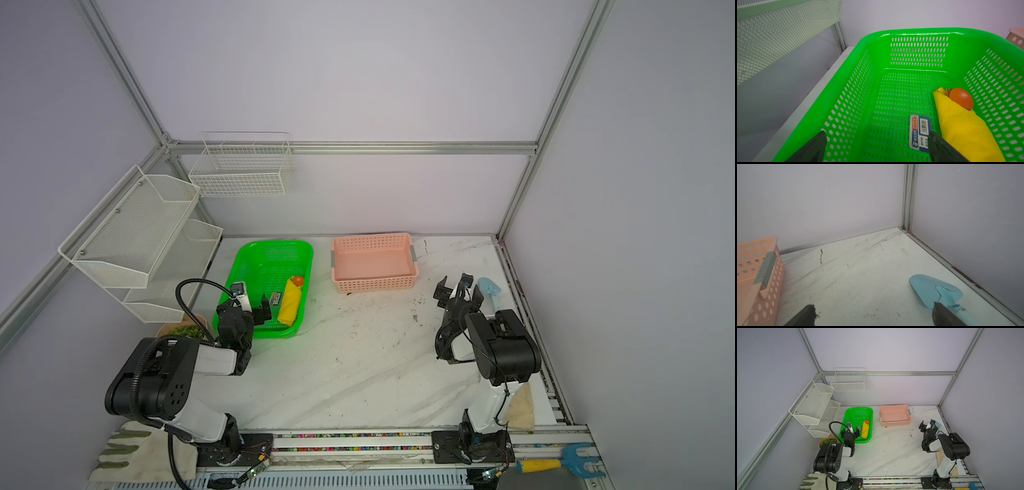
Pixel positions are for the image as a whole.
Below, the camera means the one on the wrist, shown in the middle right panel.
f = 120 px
the light-blue trowel at pixel (935, 290) lateral side = right
gripper advance to level with the light-blue trowel at pixel (935, 290) (m) = 0.086
